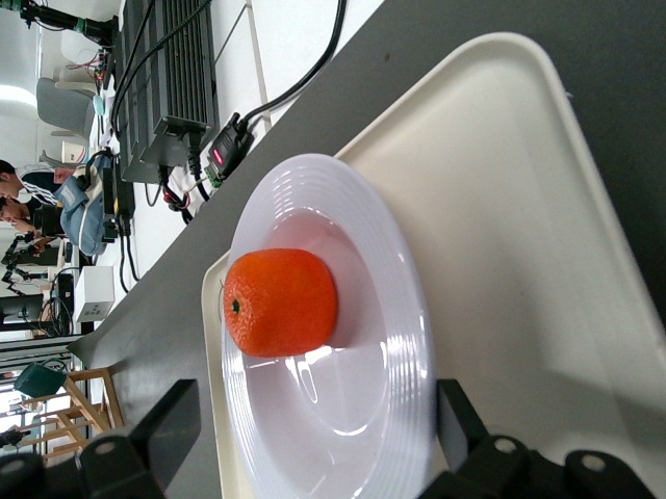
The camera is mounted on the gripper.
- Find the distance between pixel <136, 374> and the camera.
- 0.695m
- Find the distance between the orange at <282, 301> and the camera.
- 0.218m
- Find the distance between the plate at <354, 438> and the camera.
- 0.233m
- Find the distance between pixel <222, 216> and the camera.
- 0.418m
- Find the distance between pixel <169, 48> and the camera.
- 0.436m
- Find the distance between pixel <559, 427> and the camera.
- 0.152m
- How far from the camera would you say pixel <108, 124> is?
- 1.066m
